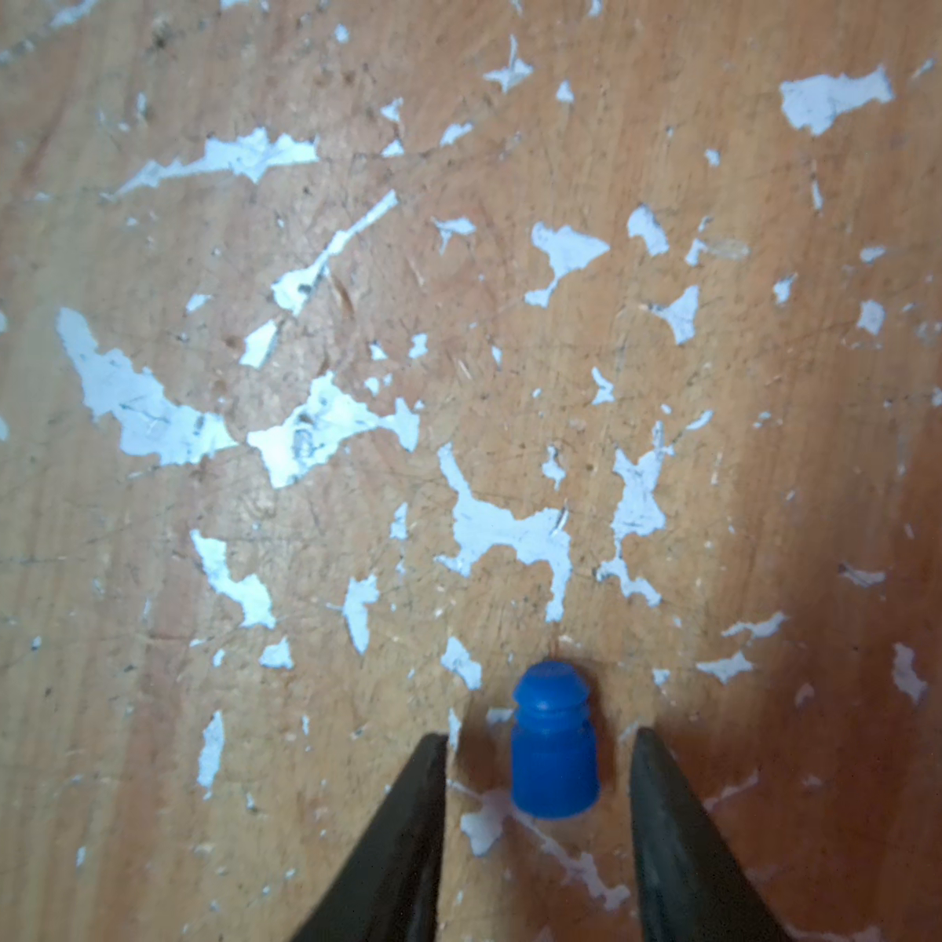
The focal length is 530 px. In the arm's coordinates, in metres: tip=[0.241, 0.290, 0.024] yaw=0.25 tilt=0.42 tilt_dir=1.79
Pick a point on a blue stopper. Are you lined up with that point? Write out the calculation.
Blue stopper: at (553, 754)
Spot straight below the gripper: (543, 760)
Error right in the image: about 0.002 m
Error up in the image: about 0.004 m
Image right, in the arm's axes = (cos(yaw), sin(yaw)) = (cos(0.25), sin(0.25)) = (0.969, 0.247)
Image up, in the arm's axes = (-sin(yaw), cos(yaw)) = (-0.247, 0.969)
Move = error right * image right + error up * image up = 0.002 * (0.969, 0.247) + 0.004 * (-0.247, 0.969) = (0.001, 0.004) m
New position = tip + move = (0.241, 0.290) + (0.001, 0.004) = (0.242, 0.294) m
Length of the move = sqrt(0.001^2 + 0.004^2) = 0.004 m
Lined up (within 0.02 m)? 0.004 < 0.02, so yes
